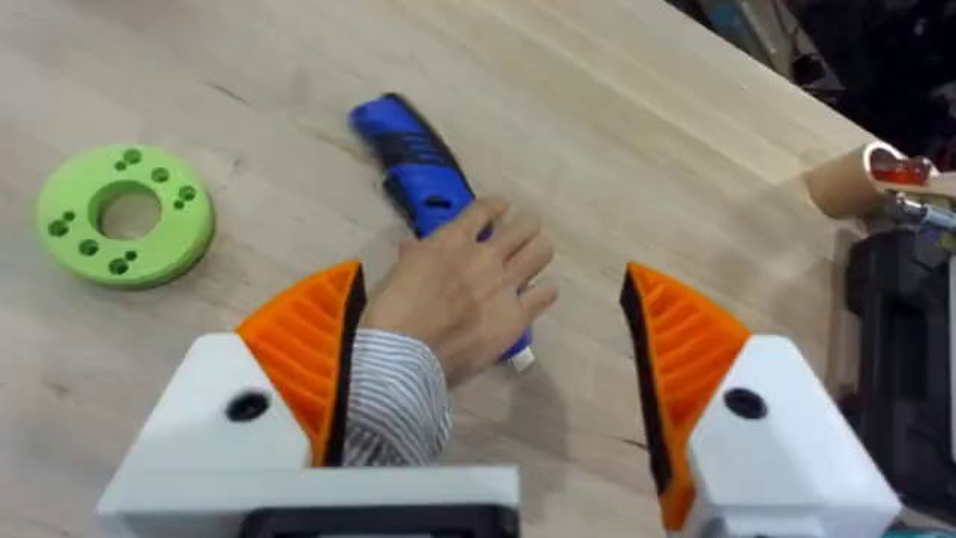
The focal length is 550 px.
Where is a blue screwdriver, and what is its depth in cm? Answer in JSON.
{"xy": [411, 157], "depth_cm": 32.2}
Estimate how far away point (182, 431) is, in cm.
11.1
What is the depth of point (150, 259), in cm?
28.6
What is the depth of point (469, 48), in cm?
34.0
